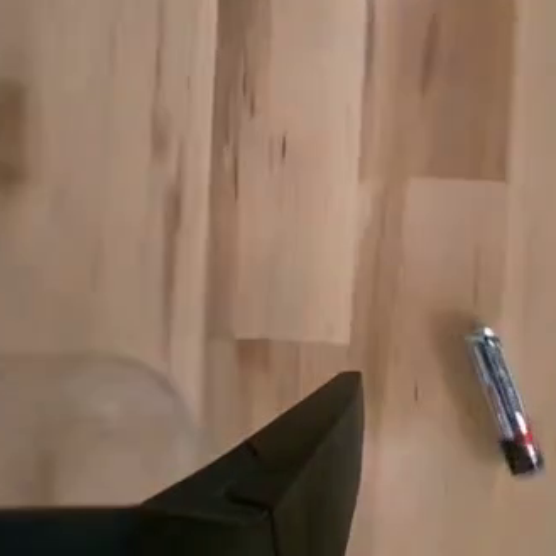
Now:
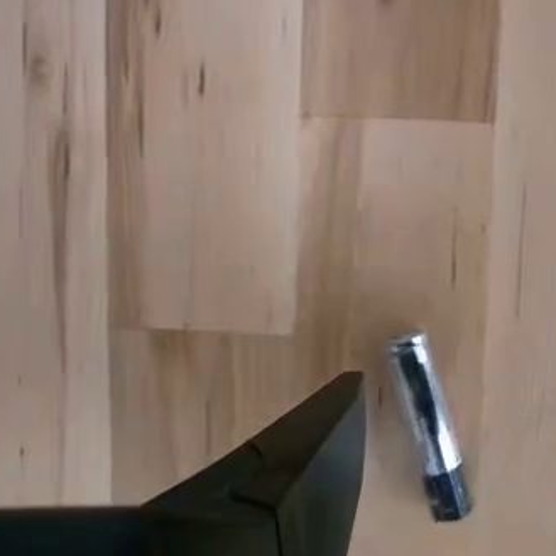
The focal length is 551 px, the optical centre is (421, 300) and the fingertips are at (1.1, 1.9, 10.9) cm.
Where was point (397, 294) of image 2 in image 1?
[431, 313]
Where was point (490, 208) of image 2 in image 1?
[505, 246]
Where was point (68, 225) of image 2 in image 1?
[176, 258]
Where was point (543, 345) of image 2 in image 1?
[548, 354]
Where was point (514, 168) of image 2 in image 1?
[523, 216]
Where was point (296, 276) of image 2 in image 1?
[352, 299]
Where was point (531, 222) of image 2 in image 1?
[537, 258]
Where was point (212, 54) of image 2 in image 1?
[292, 130]
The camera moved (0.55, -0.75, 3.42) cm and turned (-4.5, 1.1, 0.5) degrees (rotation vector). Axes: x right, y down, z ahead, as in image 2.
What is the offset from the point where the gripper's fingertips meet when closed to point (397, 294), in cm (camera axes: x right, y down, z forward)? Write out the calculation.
Same point in image 1: (431, 313)
Lens distortion: small
With the camera's turn undone = (431, 313) rotated by (4.5, -1.1, -0.5) degrees = (420, 270)
Shift in y = 270 - 294 = -24 px
Pixels from centre = 270 - 300 = -30 px
Depth = (focal length * move down - pixels from centre * move ahead) / shift = (551 * (-0.75) - (-30) * 3.42) / (-24) = (-413.25 - (-102.6)) / (-24) = -310.65 / (-24) = 12.9 cm
Right of the camera = (x - centre x) * depth / focal length = (397 - 421) * 12.9 / 551 = -0.6 cm
Down from the camera = (y - centre y) * depth / focal length = (294 - 300) * 12.9 / 551 = -0.1 cm
From the fingertips = (right, down, depth) - fingertips = (-0.6, -0.1, 12.9) - (1.1, 1.9, 10.9) = (-1.7, -2.0, 2.0) cm
Between the fingers? no
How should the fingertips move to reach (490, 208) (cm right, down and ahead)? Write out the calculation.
Same point in image 1: (505, 246)
Lens distortion: small
With the camera's turn undone = (505, 246) rotated by (4.5, -1.1, -0.5) degrees = (494, 201)
Shift in y = 201 - 208 = -7 px, too small to triangulate
Estimated depth ~ 12.5 cm
Right of the camera = (x - centre x) * depth / focal length = (490 - 421) * 12.5 / 551 = 1.6 cm
Down from the camera = (y - centre y) * depth / focal length = (208 - 300) * 12.5 / 551 = -2.1 cm
From the fingertips = (right, down, depth) - fingertips = (1.6, -2.1, 12.5) - (1.1, 1.9, 10.9) = (0.5, -4.0, 1.6) cm
Between the fingers? no
